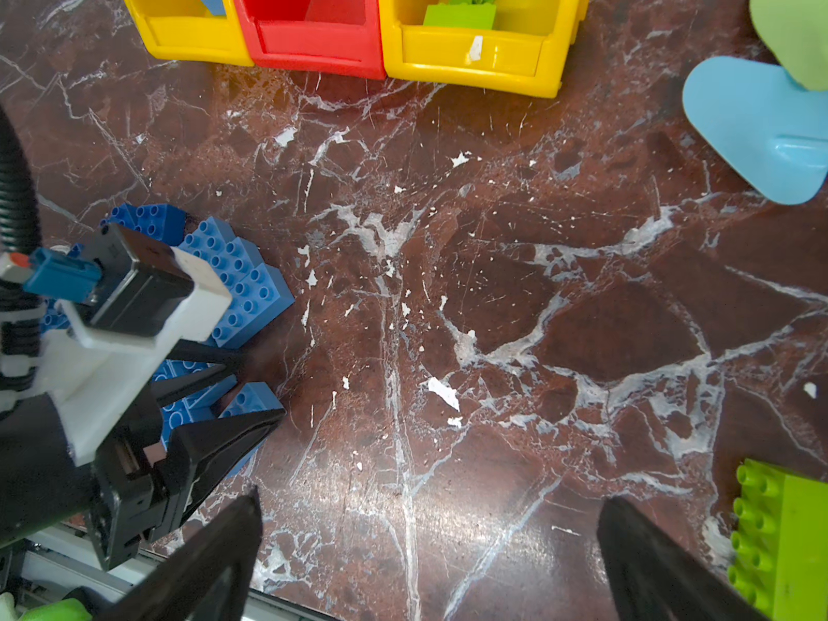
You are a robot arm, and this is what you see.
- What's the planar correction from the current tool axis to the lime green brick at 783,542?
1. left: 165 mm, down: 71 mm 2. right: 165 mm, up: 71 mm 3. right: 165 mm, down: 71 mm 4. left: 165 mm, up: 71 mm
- 3
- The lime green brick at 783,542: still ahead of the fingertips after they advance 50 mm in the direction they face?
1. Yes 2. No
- 2
